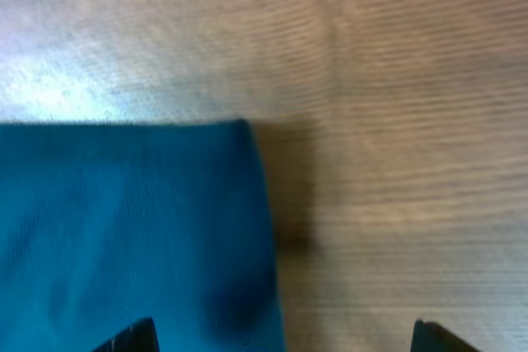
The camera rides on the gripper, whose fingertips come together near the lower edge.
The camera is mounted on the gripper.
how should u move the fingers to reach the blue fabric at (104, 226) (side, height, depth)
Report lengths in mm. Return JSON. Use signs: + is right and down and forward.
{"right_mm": -76, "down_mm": -1, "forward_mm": 57}

